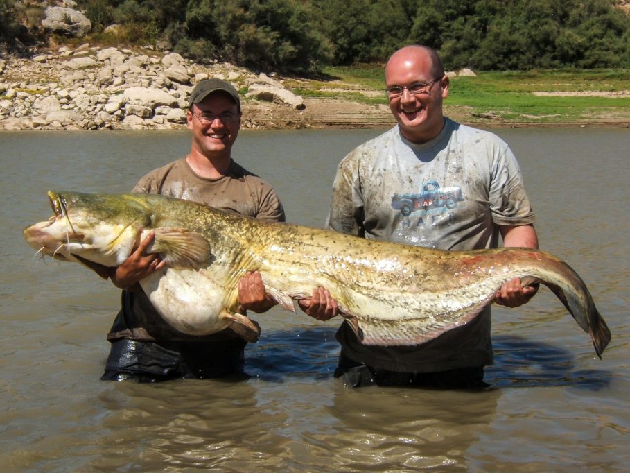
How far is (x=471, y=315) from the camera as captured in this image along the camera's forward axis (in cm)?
360

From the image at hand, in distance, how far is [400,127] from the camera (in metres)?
3.83

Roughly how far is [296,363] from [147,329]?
49.6 inches

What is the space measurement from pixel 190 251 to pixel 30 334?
244 centimetres

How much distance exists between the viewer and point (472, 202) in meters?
3.74

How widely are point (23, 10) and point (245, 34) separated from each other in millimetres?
8994

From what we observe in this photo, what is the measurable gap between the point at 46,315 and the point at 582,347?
4031mm

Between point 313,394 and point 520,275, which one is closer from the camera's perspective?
point 520,275

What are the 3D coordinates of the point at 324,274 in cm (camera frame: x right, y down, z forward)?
(5, 19, 376)

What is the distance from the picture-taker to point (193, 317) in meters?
3.71

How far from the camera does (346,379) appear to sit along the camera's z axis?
4296 millimetres

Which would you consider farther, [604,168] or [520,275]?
[604,168]

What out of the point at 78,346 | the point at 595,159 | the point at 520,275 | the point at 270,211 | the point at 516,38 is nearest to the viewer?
the point at 520,275

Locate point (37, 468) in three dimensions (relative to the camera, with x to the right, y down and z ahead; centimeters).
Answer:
(-126, 105, 344)

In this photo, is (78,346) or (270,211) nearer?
(270,211)

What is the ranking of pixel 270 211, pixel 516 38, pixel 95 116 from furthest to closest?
pixel 516 38 → pixel 95 116 → pixel 270 211

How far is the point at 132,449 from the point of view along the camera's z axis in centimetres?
363

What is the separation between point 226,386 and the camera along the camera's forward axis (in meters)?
4.38

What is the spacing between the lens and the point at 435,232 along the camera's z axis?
12.5 feet

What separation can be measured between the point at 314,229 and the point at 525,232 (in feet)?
3.48

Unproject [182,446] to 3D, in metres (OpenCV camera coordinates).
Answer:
(-0.64, 1.01, 3.65)

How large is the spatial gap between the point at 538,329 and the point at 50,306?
3874 millimetres

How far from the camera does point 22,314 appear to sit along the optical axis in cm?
598
